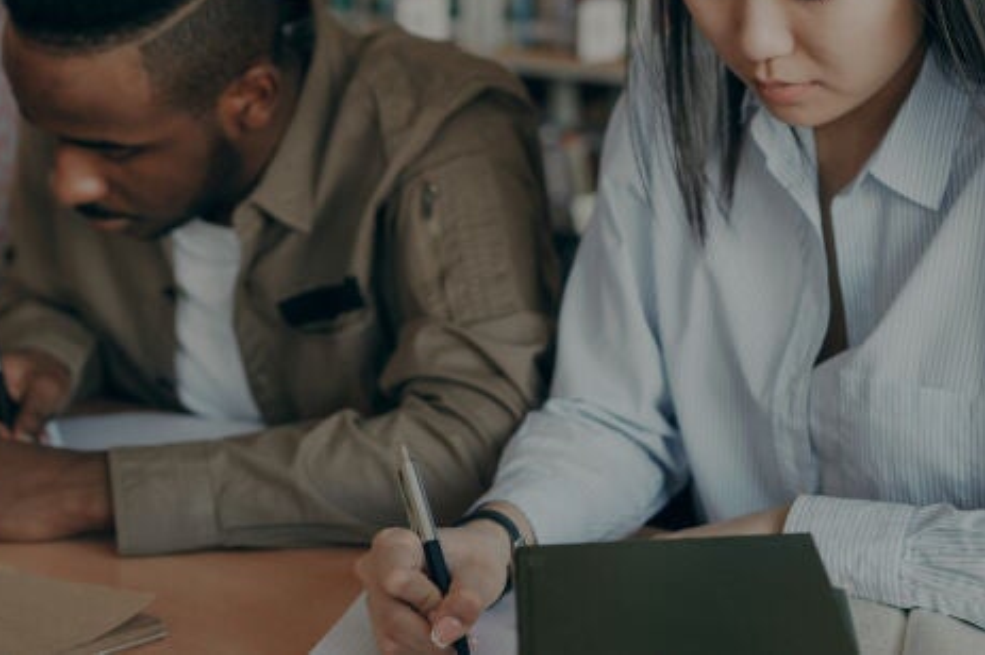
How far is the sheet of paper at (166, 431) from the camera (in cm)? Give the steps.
Edge pixels: (46, 440), (258, 424)
Physical size ≈ 19.3 cm
Size in pixels = √((258 - 46)² + (440 - 424)²) = 213 px
Focal length ≈ 1680 px
Depth = focal length × physical size / size in pixels = 1680 × 19.3 / 213 = 152.2 cm
